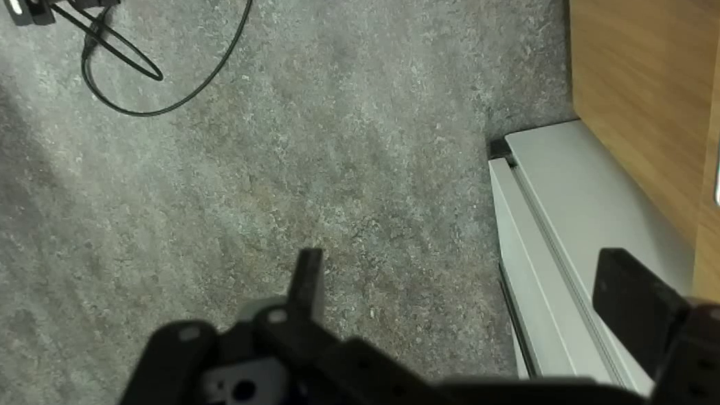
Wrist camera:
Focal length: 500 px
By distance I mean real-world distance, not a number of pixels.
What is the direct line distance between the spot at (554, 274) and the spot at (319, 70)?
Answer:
approx. 70.4 cm
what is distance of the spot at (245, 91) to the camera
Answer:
approx. 121.3 cm
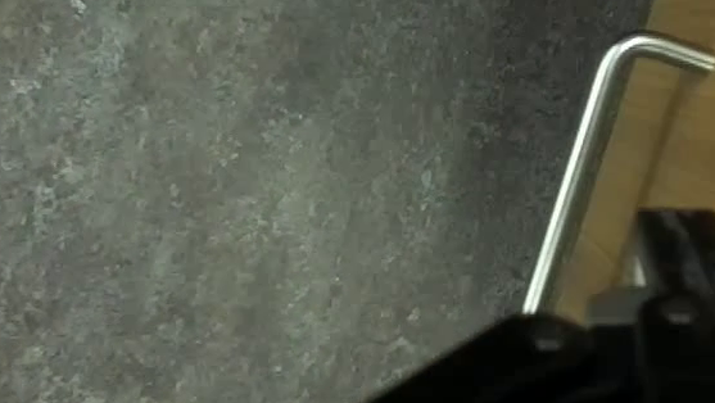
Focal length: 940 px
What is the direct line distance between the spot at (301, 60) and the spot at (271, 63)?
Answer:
approx. 3.1 cm
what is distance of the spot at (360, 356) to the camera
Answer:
approx. 107.5 cm
